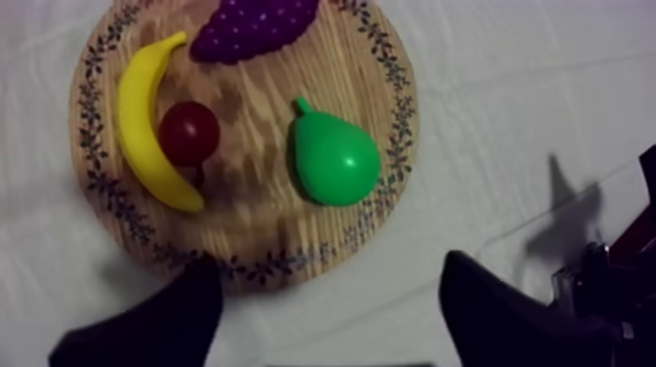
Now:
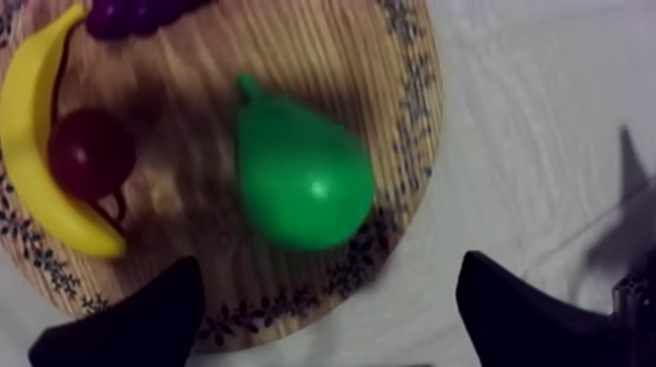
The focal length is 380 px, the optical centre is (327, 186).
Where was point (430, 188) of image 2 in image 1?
[410, 180]
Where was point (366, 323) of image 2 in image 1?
[366, 277]
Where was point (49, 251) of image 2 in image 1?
[132, 205]
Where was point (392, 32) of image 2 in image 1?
[389, 82]
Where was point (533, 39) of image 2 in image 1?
[481, 91]
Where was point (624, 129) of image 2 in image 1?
[552, 156]
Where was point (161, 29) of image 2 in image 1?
[241, 62]
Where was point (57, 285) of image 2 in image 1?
[133, 233]
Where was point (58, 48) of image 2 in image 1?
[166, 59]
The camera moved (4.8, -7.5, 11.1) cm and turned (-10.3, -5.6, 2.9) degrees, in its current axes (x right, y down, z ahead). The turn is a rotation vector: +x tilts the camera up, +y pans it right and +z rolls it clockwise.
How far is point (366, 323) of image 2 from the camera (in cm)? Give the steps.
Match in image 1: (366, 277)
Lens distortion: too large to triangulate
Estimated depth ≈ 24.8 cm
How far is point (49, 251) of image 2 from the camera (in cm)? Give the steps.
Match in image 1: (132, 205)
Lens distortion: too large to triangulate
Estimated depth ≈ 20.2 cm
